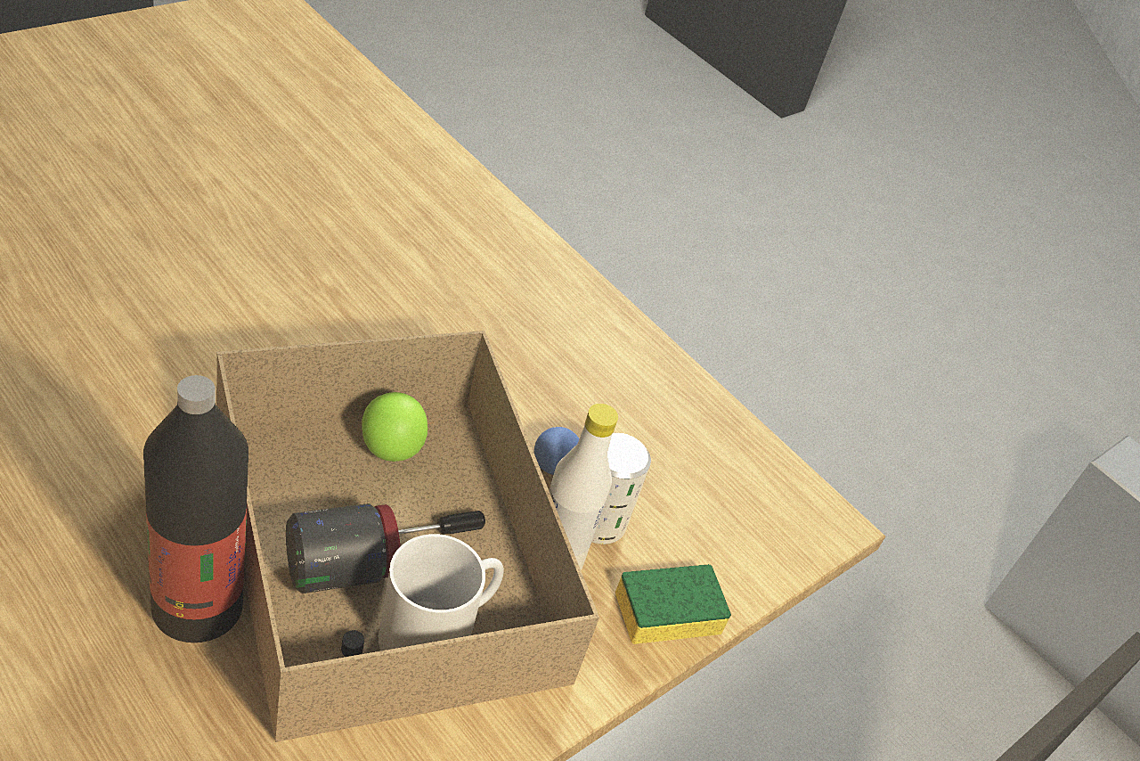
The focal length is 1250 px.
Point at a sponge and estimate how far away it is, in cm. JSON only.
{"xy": [671, 603], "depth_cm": 132.2}
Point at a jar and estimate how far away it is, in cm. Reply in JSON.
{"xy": [340, 546], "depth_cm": 123.8}
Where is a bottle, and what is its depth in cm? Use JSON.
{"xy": [585, 480], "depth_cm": 125.8}
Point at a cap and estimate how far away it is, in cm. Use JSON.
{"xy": [353, 643], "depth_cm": 122.7}
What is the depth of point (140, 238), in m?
1.611
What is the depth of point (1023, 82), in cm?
421.1
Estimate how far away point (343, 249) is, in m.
1.676
